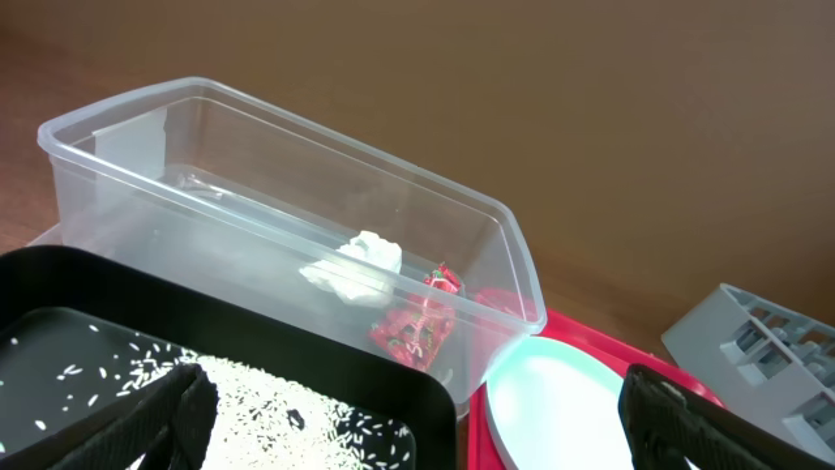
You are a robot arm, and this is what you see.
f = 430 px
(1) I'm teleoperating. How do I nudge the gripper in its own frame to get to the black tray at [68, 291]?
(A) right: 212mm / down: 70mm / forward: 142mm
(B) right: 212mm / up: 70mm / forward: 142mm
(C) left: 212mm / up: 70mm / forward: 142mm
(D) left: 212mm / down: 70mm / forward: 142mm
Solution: D
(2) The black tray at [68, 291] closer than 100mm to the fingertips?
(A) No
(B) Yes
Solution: A
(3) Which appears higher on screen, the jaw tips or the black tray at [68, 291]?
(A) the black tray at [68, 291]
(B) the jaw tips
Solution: A
